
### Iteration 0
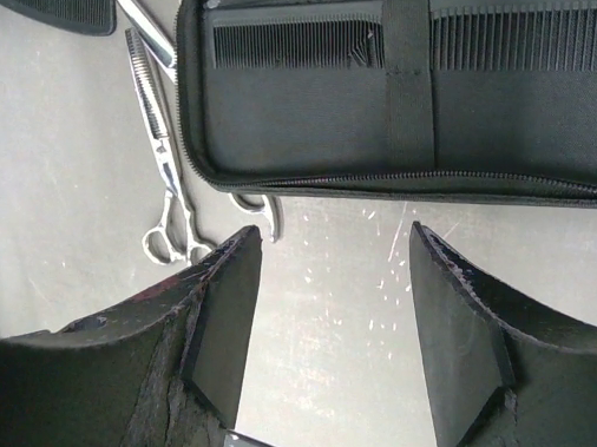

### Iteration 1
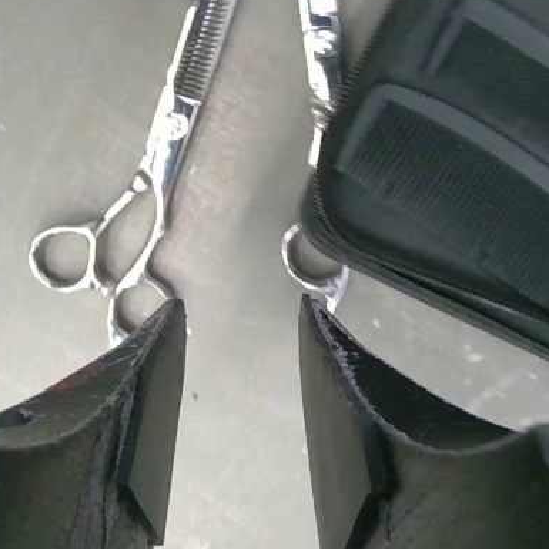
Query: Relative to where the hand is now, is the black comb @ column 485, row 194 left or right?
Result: right
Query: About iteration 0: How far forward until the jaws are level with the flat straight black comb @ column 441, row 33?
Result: 3.0 in from the fingertips.
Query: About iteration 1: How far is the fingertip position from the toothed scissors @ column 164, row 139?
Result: Around 2.8 in, I'd say.
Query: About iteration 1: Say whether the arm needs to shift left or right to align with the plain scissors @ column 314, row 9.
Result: Looks like right.
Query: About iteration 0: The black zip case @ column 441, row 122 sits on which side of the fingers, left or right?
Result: Should be right.
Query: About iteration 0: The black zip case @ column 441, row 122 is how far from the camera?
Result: 7.4 in from the camera.
